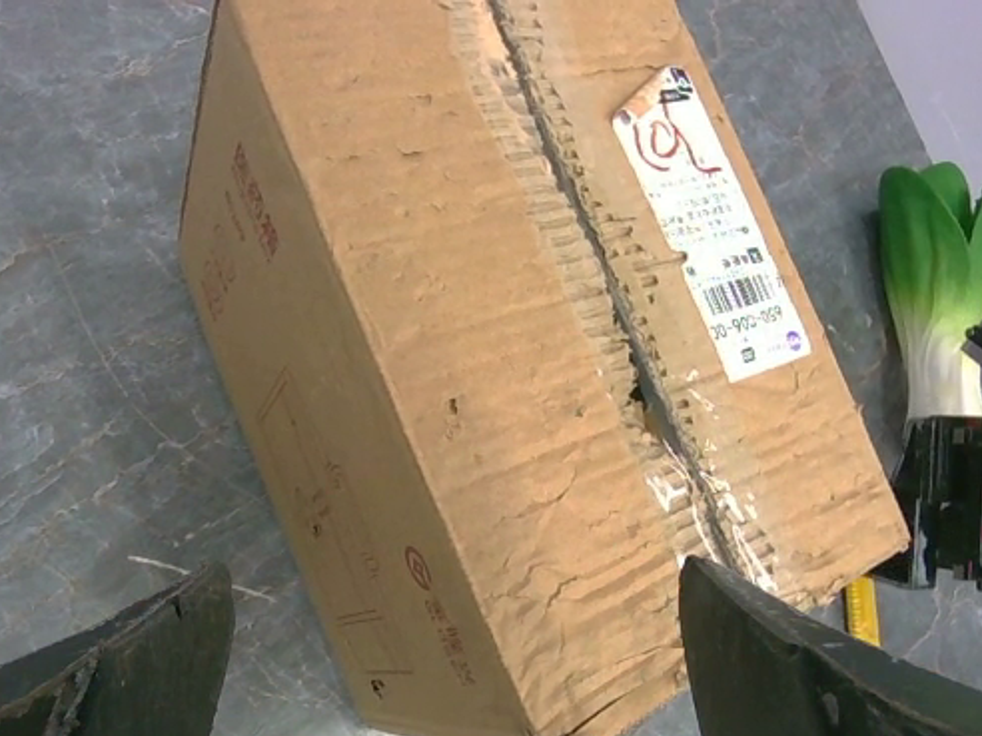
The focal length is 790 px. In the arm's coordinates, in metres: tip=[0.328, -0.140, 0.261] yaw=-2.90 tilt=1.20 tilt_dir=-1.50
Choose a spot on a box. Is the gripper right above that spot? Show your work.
Box: at (434, 268)
Spot straight below the gripper: (254, 664)
Offset right in the picture ≈ 0.018 m
Offset up in the picture ≈ 0.107 m
Picture right, in the arm's axes = (cos(yaw), sin(yaw)) = (cos(-2.90), sin(-2.90)) = (-0.971, -0.239)
Picture up, in the arm's axes = (-sin(yaw), cos(yaw)) = (0.239, -0.971)
Move = offset right × picture right + offset up × picture up = 0.018 × (-0.971, -0.239) + 0.107 × (0.239, -0.971) = (0.008, -0.108) m
Goal = tip + move = (0.328, -0.140) + (0.008, -0.108) = (0.336, -0.248) m
Length of the move = √(0.008² + (-0.108)²) = 0.108 m
Lined up (within 0.02 m)? 0.108 ≥ 0.02, so no
